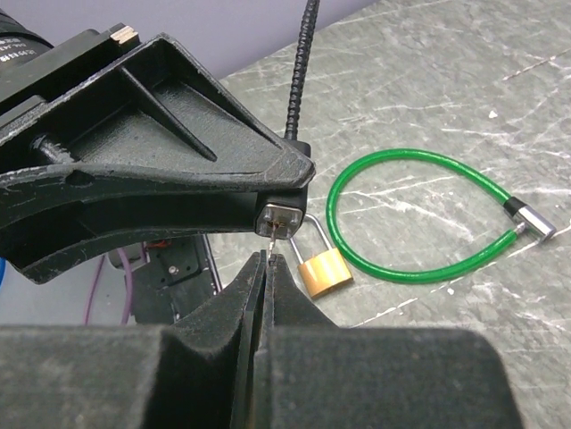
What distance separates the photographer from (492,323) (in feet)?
1.36

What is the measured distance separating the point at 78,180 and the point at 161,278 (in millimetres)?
434

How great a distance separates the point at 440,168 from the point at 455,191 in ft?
0.13

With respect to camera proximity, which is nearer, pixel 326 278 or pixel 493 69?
pixel 326 278

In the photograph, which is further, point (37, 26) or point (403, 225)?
point (37, 26)

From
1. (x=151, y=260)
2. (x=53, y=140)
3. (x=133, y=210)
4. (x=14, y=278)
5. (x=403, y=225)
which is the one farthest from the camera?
(x=14, y=278)

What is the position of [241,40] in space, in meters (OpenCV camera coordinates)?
(-0.081, -0.319, 0.707)

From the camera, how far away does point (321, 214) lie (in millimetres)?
530

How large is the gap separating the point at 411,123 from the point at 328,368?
1.885 feet

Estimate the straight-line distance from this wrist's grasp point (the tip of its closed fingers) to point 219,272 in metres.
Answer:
0.40

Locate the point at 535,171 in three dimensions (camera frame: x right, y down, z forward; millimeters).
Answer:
(310, -54, 478)

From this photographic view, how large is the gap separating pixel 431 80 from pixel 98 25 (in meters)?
0.53

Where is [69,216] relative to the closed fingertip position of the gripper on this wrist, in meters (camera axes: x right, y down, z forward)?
(-0.086, -0.017, 0.016)

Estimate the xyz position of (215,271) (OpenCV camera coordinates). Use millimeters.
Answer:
(-96, 78, 532)

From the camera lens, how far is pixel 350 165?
542mm

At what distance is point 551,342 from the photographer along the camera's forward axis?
1.285ft

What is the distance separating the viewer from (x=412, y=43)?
62.9 centimetres

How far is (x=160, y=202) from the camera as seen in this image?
0.560ft

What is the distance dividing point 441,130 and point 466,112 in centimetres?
4.6

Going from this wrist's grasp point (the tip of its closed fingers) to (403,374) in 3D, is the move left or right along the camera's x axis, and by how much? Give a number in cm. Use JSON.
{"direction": "right", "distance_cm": 1.6}

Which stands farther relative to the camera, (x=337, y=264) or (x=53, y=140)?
(x=337, y=264)

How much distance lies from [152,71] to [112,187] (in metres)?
0.05

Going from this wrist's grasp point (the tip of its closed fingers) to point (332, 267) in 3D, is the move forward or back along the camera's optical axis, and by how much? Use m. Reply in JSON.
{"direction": "forward", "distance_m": 0.323}

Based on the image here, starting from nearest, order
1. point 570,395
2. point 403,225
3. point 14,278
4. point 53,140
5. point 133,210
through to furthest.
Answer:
1. point 53,140
2. point 133,210
3. point 570,395
4. point 403,225
5. point 14,278

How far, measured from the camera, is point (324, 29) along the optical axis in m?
0.70

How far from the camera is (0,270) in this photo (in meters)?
0.63

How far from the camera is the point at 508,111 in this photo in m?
0.53
